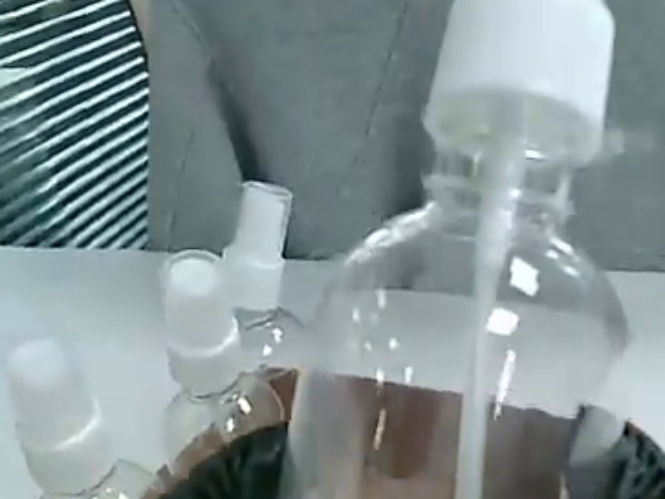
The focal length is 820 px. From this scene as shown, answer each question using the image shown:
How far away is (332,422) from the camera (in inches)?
4.15

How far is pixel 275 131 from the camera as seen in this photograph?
0.531m

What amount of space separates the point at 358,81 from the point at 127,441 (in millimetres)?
238

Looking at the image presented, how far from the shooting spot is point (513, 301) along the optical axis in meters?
0.101

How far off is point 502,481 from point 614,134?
1.326 feet

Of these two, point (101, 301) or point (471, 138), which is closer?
point (471, 138)

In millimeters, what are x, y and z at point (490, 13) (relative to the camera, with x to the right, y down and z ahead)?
(20, -30, 107)

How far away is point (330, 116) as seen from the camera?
0.510m

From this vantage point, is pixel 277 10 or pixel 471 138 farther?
pixel 277 10

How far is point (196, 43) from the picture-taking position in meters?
0.514

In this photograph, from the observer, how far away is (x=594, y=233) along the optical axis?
1.658ft

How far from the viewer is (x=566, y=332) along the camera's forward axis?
103 mm

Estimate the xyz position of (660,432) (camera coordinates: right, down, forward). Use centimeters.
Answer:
(15.8, 8.8, 38.1)

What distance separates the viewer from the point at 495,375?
9.8cm

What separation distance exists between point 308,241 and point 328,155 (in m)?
0.081

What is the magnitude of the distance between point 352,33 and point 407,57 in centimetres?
3.5

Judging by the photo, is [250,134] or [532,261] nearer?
[532,261]

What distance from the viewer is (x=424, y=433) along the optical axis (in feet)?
0.324

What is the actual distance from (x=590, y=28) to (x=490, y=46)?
1.4 cm

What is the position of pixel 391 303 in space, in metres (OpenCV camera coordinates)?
(0.007, 0.007, 0.105)
